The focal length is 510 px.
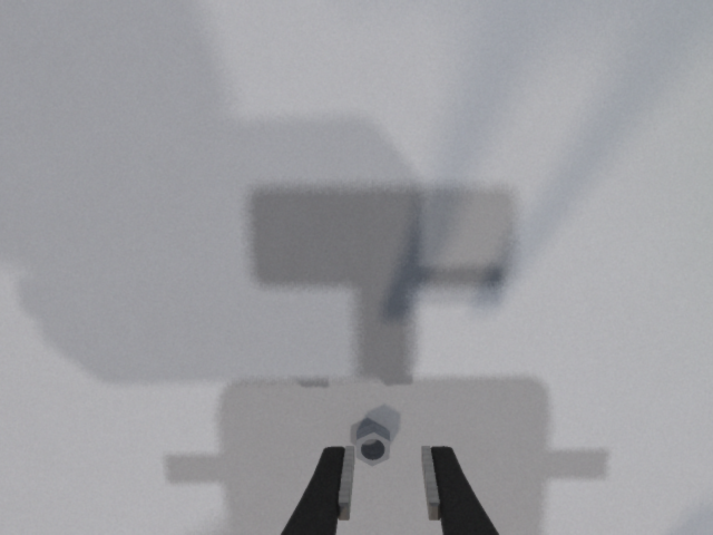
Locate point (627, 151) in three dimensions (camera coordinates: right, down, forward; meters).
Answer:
(0.069, -0.029, 0.127)

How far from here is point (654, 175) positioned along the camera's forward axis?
0.128 m

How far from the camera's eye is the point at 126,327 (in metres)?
0.142

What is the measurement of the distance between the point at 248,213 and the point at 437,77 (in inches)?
2.31

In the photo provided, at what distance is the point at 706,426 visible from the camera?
145 mm

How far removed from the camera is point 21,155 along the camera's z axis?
5.18 inches

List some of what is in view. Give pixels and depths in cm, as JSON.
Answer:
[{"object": "nut", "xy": [372, 454], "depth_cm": 14.8}]

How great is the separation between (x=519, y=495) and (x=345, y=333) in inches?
2.89

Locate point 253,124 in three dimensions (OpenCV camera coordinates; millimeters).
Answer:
(-26, -36, 128)

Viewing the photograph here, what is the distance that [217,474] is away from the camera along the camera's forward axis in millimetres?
153

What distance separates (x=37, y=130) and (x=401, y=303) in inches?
4.08

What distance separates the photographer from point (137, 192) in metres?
0.133

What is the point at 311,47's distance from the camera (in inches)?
4.85

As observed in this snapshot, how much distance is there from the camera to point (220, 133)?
12.9cm

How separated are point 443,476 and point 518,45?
0.102 metres
